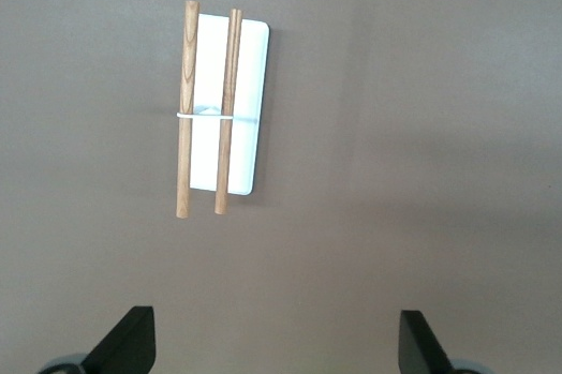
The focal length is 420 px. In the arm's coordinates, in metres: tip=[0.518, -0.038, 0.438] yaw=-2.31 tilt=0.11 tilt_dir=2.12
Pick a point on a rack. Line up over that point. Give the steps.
Rack: at (246, 108)
Going straight down, the gripper lands at: (305, 161)
Offset right in the picture ≈ -0.079 m
Offset up in the picture ≈ 0.075 m
Picture right, in the arm's axes = (cos(yaw), sin(yaw)) = (cos(-2.31), sin(-2.31)) = (-0.674, -0.739)
Picture up, in the arm's axes = (-sin(yaw), cos(yaw)) = (0.739, -0.674)
Move = offset right · picture right + offset up · picture up = -0.079 · (-0.674, -0.739) + 0.075 · (0.739, -0.674) = (0.109, 0.008) m
Goal = tip + move = (0.518, -0.038) + (0.109, 0.008) = (0.627, -0.030) m
Distance to move = √(0.109² + 0.008²) = 0.109 m
Lined up before the move (within 0.02 m)? 0.109 ≥ 0.02, so no
